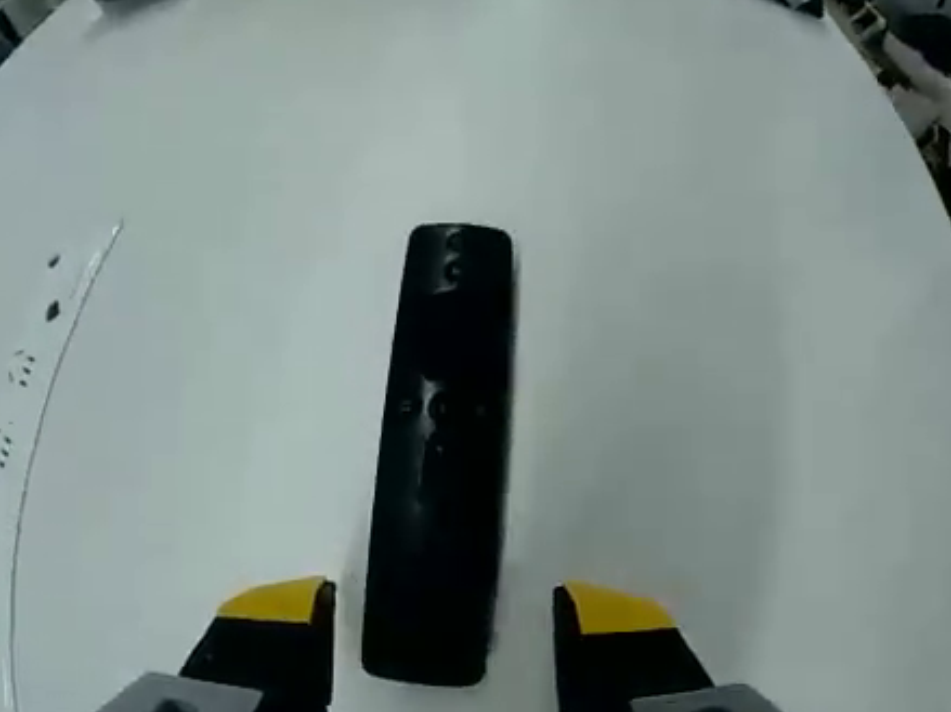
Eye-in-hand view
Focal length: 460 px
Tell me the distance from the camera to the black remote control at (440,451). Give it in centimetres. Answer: 12.8cm.
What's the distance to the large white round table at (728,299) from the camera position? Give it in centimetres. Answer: 16.6cm.
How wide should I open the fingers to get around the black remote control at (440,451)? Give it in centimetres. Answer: 3.7cm.
